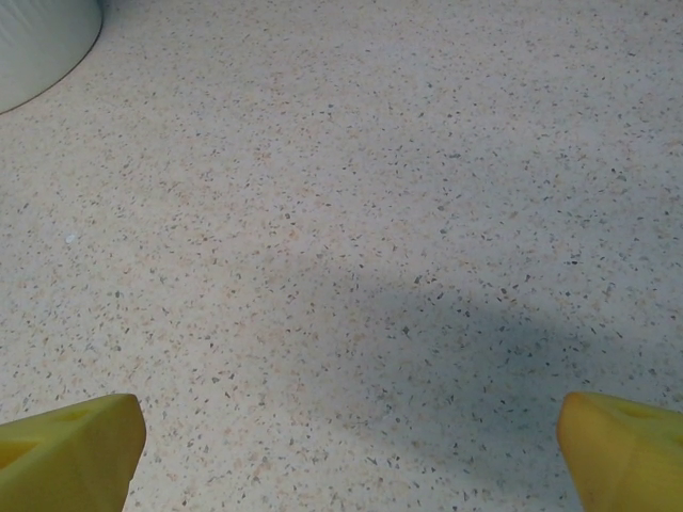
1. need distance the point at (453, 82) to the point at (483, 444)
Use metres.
0.255 m
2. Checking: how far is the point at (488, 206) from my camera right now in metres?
0.260 m
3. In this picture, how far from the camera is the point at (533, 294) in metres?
0.228 m
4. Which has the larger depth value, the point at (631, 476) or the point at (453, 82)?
the point at (453, 82)
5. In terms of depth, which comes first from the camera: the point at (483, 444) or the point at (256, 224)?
the point at (483, 444)
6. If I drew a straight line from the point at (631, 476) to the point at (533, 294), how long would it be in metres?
0.167 m
